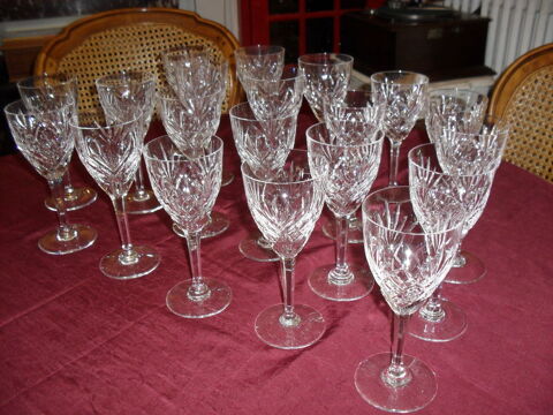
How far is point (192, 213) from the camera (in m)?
0.538
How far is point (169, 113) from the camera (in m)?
0.687
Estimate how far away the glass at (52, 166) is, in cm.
70.1
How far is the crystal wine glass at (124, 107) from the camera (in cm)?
79.6
